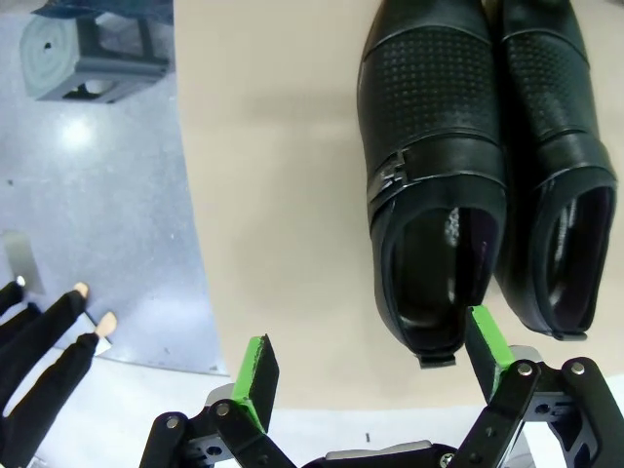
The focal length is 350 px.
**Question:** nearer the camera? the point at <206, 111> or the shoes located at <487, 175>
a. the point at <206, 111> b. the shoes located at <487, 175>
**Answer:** b. the shoes located at <487, 175>

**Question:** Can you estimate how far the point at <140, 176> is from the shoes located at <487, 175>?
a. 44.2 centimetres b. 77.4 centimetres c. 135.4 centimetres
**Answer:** c. 135.4 centimetres

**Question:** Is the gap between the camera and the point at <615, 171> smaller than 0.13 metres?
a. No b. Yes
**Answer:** a. No

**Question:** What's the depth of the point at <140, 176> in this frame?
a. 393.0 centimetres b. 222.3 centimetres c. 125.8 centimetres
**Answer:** c. 125.8 centimetres

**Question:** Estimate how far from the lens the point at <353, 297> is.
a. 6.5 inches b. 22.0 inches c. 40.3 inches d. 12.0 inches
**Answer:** d. 12.0 inches

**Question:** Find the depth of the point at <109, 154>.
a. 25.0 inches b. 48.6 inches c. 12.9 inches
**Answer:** b. 48.6 inches

